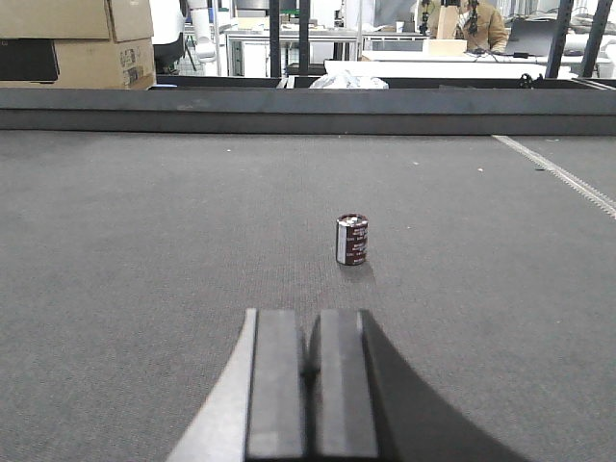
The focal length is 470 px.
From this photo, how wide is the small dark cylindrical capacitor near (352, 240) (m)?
0.029
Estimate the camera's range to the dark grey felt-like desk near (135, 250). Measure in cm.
48.2
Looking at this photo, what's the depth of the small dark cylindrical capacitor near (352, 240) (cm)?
44.3
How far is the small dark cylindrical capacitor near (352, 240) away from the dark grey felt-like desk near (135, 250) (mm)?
220
